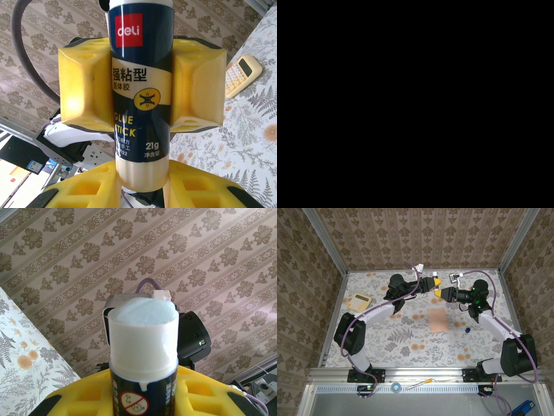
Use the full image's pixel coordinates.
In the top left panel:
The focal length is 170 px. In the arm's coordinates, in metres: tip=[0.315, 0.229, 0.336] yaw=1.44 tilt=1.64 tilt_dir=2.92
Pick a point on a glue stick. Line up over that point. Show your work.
Glue stick: at (140, 96)
Where the gripper would land: (141, 168)
Error right in the image ≈ 0.039 m
Error up in the image ≈ -0.019 m, after correcting for the viewing angle (in raw pixels, the point is above the landing spot)
Image right, in the arm's axes = (cos(yaw), sin(yaw)) = (cos(1.44), sin(1.44)) = (0.130, 0.991)
Image up, in the arm's axes = (-sin(yaw), cos(yaw)) = (-0.991, 0.130)
Move = error right * image right + error up * image up = 0.039 * (0.130, 0.991) + (-0.019) * (-0.991, 0.130) = (0.024, 0.036) m
New position = tip + move = (0.315, 0.229) + (0.024, 0.036) = (0.339, 0.265) m
Length of the move = sqrt(0.024^2 + 0.036^2) = 0.043 m
Lined up before moving (within 0.02 m)? 0.043 >= 0.02, so no
